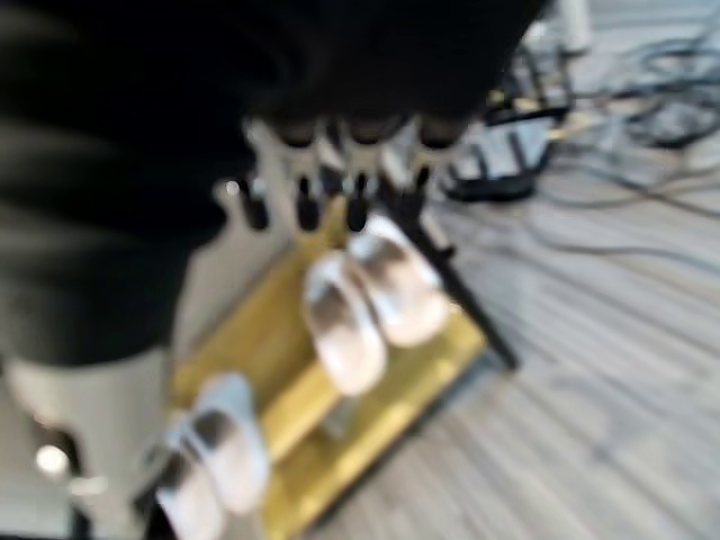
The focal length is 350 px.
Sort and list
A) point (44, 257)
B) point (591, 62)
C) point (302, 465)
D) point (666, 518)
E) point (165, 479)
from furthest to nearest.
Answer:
1. point (591, 62)
2. point (302, 465)
3. point (165, 479)
4. point (666, 518)
5. point (44, 257)

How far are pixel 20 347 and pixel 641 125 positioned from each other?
1.113m

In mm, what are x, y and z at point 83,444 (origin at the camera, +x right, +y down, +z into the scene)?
(-75, 46, 103)

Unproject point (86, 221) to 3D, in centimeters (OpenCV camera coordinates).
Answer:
(-4.4, -1.1, 6.1)

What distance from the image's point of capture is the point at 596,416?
0.561 meters

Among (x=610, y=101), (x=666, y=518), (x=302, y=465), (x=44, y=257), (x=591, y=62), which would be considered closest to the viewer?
(x=44, y=257)

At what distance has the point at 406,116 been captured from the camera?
8.9cm

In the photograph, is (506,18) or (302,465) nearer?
(506,18)

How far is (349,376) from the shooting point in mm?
456

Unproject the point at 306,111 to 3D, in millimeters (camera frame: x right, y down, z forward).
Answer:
(-9, -41, 83)

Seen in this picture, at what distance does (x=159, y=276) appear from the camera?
3.01 inches

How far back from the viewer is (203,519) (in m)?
0.496

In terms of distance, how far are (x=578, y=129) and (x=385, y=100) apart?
1.078m

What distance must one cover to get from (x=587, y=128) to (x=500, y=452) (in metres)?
0.814

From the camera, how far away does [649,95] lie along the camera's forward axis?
0.858m

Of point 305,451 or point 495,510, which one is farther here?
point 305,451

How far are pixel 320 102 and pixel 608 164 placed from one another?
0.970 m

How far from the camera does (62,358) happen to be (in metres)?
0.080

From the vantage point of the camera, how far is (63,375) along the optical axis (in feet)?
0.276

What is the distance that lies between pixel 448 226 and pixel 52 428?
0.983m

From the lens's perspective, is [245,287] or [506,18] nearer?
[506,18]

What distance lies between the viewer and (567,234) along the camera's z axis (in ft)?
2.508
